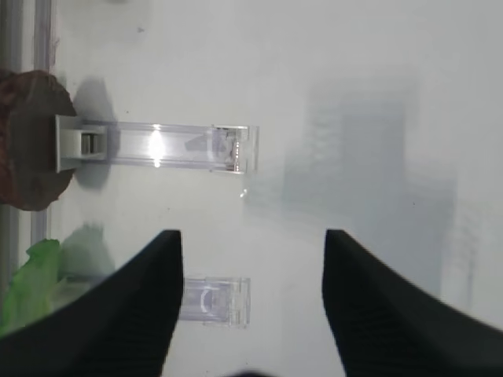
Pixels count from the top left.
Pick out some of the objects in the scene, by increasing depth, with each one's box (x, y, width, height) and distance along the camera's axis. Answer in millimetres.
brown round object: [0, 70, 76, 140], 233 mm
green plastic leaf: [0, 240, 61, 96], 244 mm
white plastic clip: [56, 115, 51, 58], 265 mm
clear plastic rail: [83, 121, 175, 53], 308 mm
clear plastic rail: [179, 278, 72, 50], 320 mm

